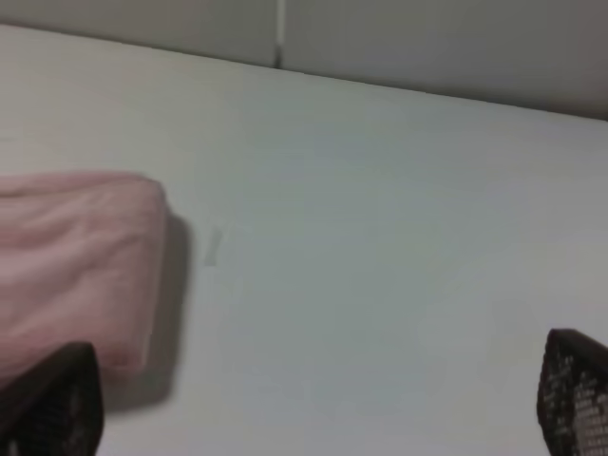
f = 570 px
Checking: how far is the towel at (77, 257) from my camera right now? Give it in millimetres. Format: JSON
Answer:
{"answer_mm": 371}
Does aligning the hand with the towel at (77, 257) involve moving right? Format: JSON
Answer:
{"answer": false}
